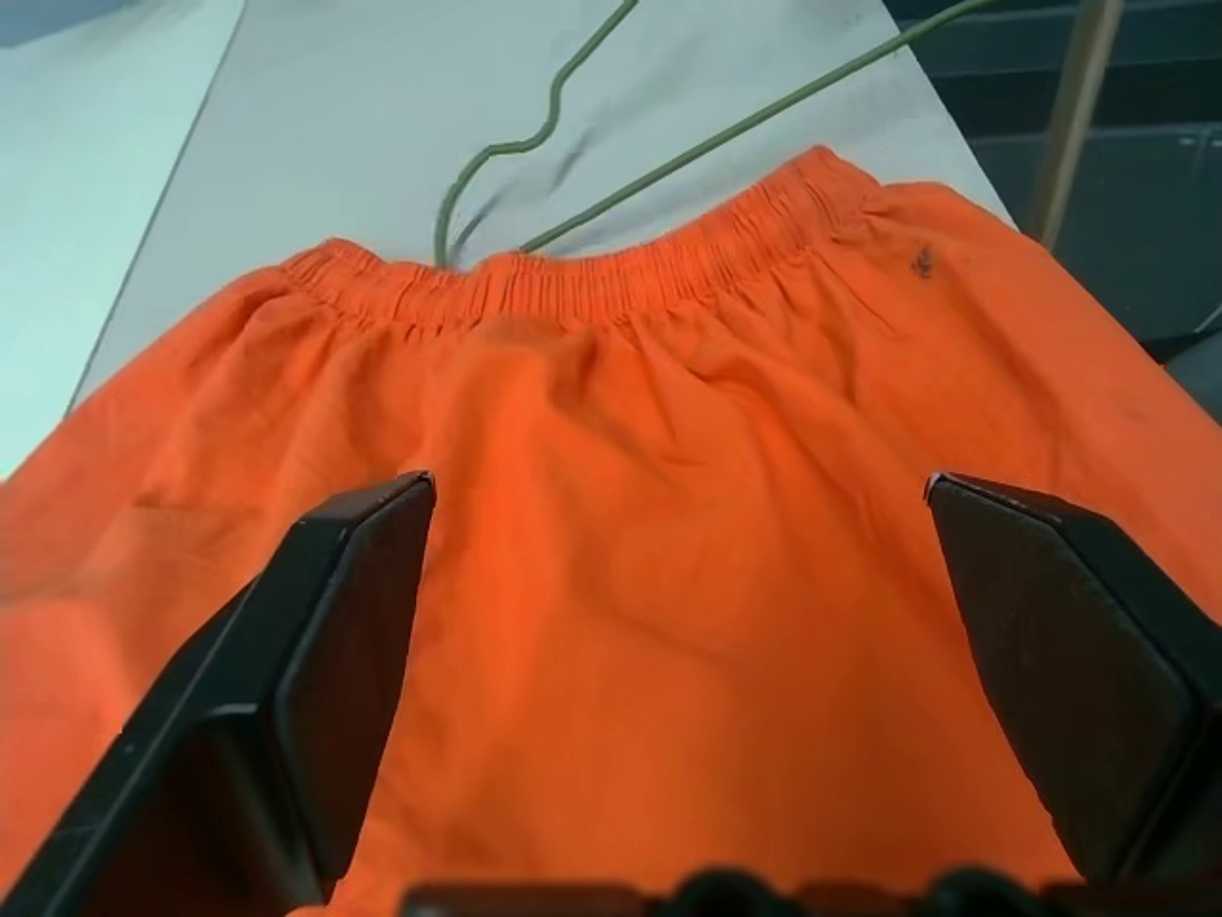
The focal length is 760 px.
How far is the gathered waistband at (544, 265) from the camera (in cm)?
27.5
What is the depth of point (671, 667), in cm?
18.9
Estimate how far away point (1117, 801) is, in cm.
6.8
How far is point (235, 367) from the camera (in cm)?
25.6
